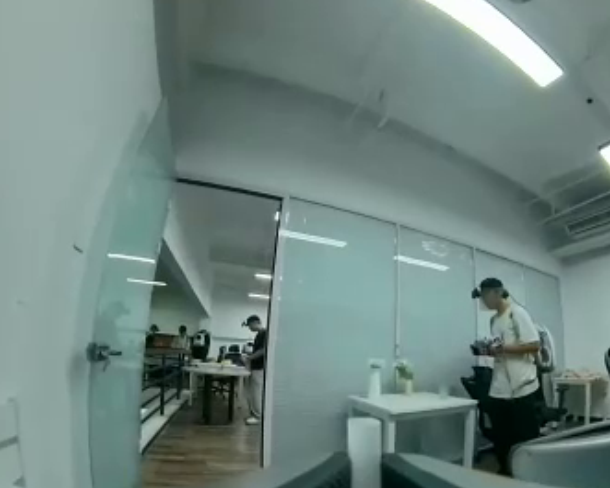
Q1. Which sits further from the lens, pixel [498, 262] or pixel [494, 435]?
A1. Comparing pixel [498, 262] and pixel [494, 435], the more distant object is pixel [498, 262].

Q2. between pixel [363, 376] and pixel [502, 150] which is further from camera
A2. Of pixel [363, 376] and pixel [502, 150], the more distant from the viewpoint is pixel [502, 150].

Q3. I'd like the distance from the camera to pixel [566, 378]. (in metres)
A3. Looking through the camera, pixel [566, 378] is about 2.30 metres away.

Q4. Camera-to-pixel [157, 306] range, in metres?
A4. In camera coordinates, pixel [157, 306] has a depth of 3.44 metres.

